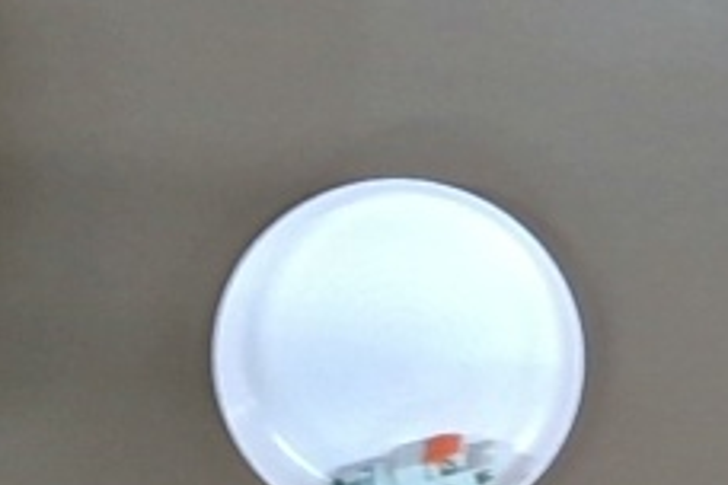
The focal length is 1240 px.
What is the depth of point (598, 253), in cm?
63.2
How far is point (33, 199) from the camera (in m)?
0.629
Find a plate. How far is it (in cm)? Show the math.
Pixel: (397, 349)
Edge pixels: (215, 357), (582, 357)
Span in pixels = 582 - 215 = 367 px
Actual span ≈ 18.5 cm
Depth = focal length * actual span / span in pixels = 1240 * 18.5 / 367 = 62.5 cm
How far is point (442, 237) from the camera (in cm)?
62.1
